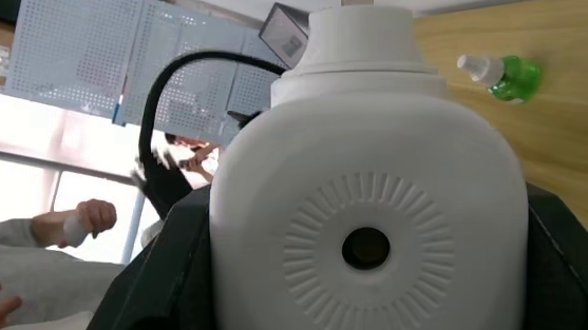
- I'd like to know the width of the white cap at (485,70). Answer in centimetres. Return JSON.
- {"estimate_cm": 2.5}
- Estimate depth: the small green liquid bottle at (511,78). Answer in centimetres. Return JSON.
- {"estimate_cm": 40.0}
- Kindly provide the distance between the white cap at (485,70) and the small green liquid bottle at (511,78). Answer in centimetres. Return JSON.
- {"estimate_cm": 3.2}
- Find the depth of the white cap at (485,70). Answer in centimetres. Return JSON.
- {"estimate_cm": 39.0}
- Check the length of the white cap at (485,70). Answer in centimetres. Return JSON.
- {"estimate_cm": 3.8}
